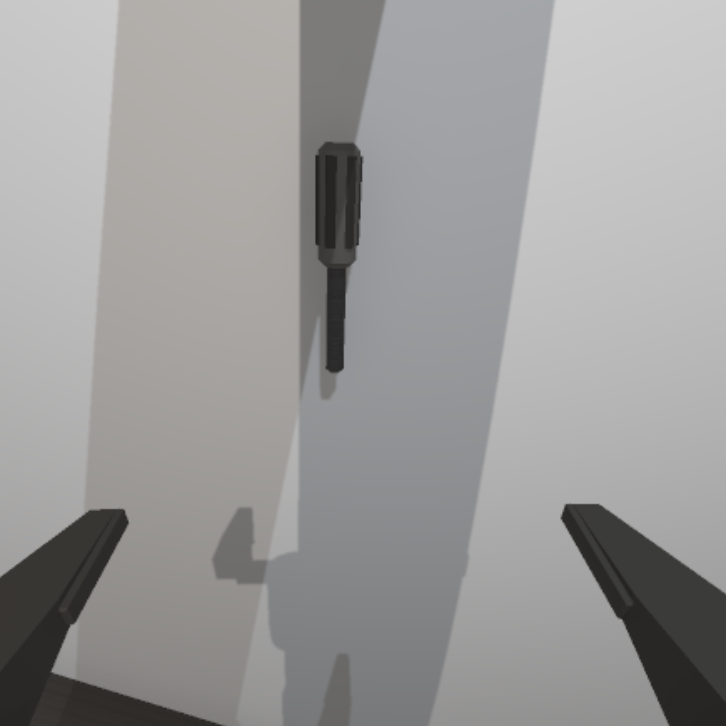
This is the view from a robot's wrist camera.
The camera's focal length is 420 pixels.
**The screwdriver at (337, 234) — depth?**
19.2 cm

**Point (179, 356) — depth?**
23.6 cm

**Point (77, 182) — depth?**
19.3 cm

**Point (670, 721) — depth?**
7.5 cm

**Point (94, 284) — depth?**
21.5 cm

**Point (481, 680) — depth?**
40.1 cm

